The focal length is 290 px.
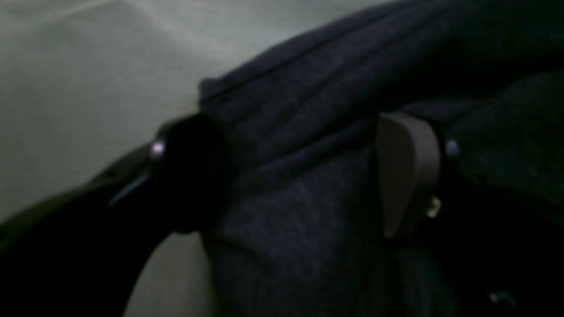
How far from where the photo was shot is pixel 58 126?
0.126 meters

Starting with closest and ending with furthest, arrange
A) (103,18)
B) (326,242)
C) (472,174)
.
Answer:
(472,174)
(326,242)
(103,18)

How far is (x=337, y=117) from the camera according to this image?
9.9 centimetres

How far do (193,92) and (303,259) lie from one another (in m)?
0.085

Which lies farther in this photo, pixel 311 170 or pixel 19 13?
pixel 19 13

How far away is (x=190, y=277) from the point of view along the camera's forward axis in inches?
4.10

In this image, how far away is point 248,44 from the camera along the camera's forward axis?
12.8cm

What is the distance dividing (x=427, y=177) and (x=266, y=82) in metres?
0.063

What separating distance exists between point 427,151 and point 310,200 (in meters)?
0.040

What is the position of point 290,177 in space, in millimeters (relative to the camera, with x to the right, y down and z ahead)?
(3, 6, 99)

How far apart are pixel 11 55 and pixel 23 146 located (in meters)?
0.040

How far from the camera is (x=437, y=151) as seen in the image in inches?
2.77

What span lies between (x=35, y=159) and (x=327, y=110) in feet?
0.410

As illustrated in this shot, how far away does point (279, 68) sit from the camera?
0.105 m

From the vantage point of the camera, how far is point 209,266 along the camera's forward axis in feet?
0.336

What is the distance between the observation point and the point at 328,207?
0.093 meters

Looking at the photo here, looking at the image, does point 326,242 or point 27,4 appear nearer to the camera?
point 326,242

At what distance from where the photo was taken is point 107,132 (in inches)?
4.95

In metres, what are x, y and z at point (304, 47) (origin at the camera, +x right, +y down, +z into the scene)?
(0.008, -0.041, 0.105)

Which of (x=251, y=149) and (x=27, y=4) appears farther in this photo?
(x=27, y=4)

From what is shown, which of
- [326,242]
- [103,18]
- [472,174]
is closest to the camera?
[472,174]

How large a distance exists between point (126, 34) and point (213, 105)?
5.8 centimetres

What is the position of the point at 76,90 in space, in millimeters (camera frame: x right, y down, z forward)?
(-88, -29, 125)
